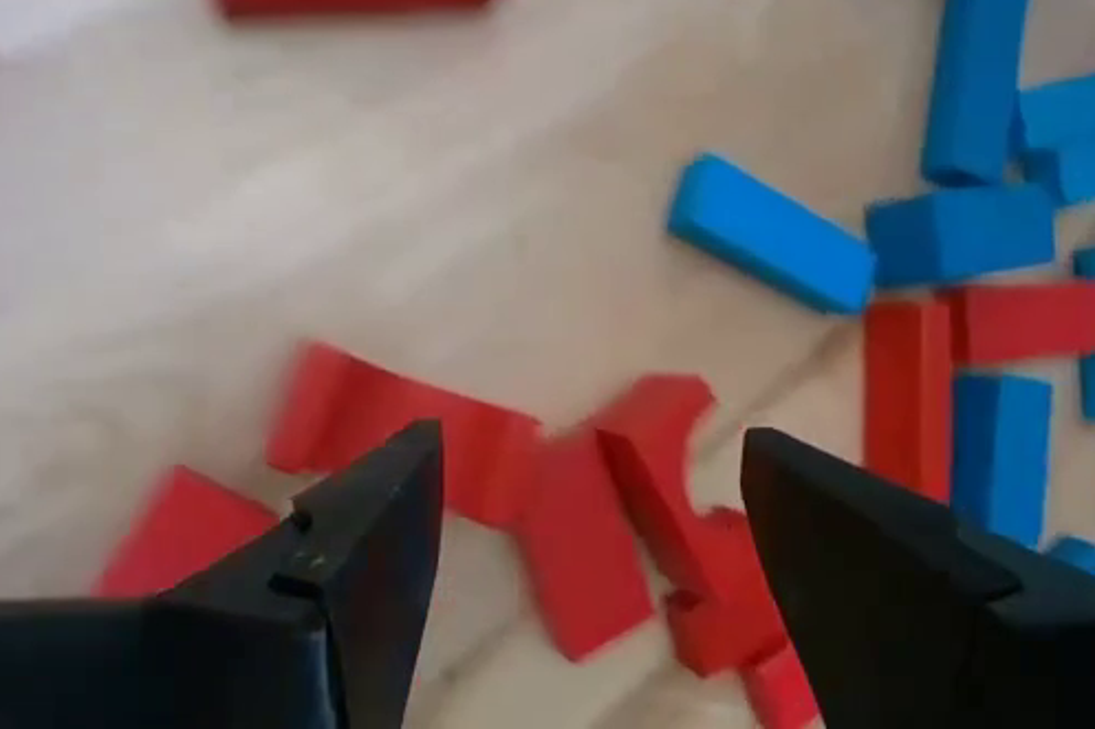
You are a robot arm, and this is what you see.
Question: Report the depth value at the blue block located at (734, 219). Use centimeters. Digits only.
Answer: 22.4

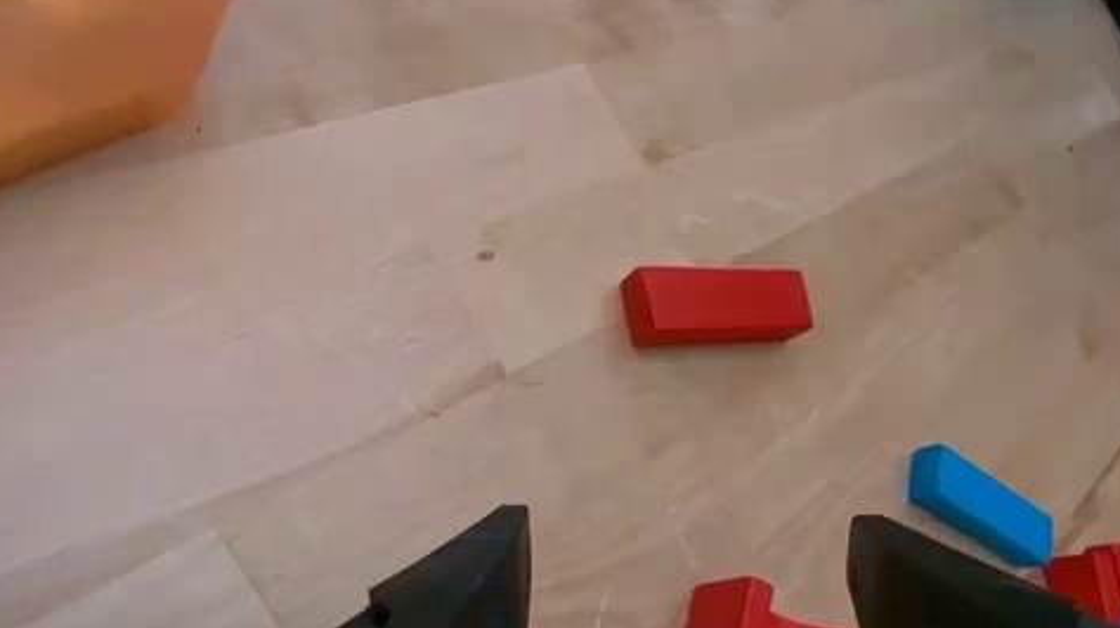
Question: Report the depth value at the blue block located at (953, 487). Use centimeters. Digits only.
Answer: 31.5

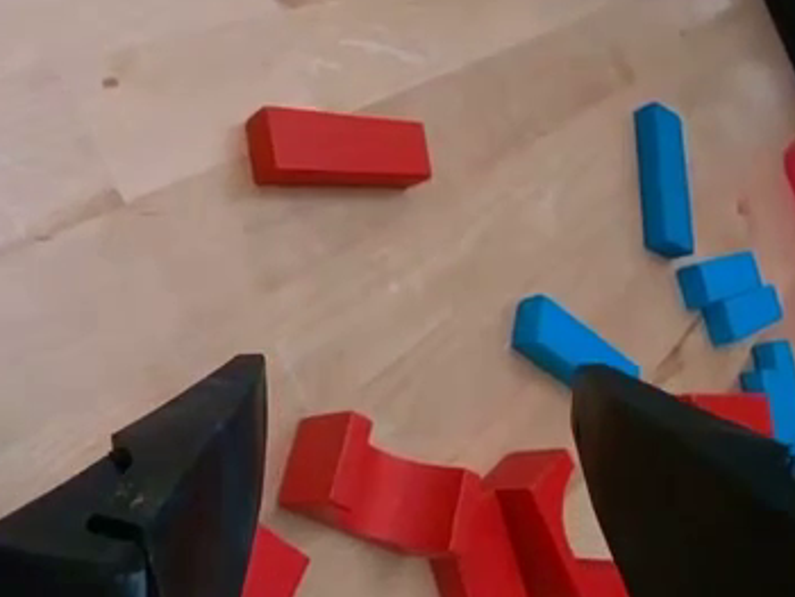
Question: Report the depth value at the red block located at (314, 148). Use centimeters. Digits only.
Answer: 26.7

